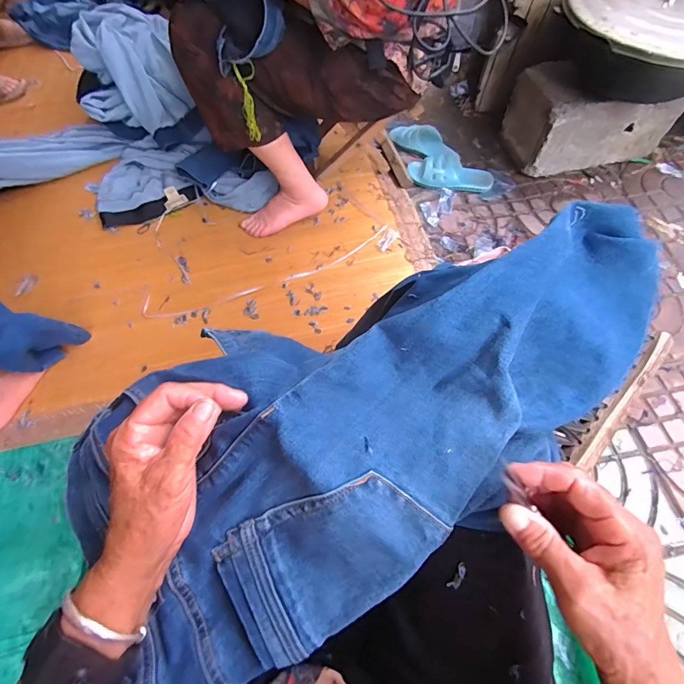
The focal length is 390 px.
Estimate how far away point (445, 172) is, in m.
0.997
